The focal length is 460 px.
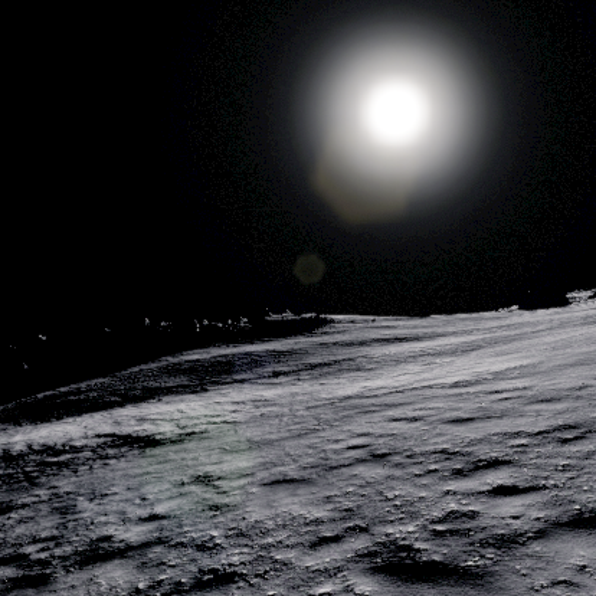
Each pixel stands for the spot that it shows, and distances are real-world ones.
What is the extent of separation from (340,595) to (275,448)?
7.03 meters

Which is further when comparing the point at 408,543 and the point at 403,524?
the point at 403,524

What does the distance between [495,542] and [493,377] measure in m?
11.2

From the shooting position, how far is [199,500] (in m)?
8.24

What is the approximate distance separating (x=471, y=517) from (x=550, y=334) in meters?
27.6

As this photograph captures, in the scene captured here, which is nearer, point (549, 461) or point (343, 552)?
point (343, 552)

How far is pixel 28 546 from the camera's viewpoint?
8.12 meters

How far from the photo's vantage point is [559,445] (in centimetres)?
678

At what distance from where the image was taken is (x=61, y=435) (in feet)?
75.8

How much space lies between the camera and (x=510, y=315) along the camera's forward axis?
78.3 meters

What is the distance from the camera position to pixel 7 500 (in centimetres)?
1256

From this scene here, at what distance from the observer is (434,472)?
683 cm

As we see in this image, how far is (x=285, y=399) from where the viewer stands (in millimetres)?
22839

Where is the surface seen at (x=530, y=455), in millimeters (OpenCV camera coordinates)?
(3326, 2306, 6635)

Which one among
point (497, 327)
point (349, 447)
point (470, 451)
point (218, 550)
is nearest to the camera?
point (218, 550)

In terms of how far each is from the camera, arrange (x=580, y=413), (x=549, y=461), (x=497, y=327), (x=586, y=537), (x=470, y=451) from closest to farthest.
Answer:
(x=586, y=537), (x=549, y=461), (x=470, y=451), (x=580, y=413), (x=497, y=327)

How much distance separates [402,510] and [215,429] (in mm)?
12555

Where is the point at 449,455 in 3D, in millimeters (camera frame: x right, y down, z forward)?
(2454, 2608, 7466)

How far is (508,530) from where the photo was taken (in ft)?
15.3

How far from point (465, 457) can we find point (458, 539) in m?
2.67

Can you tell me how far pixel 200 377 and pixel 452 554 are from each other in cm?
3934

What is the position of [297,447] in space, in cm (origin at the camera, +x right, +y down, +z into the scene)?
(-3, 357, 1070)

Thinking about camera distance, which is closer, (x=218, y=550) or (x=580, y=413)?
(x=218, y=550)
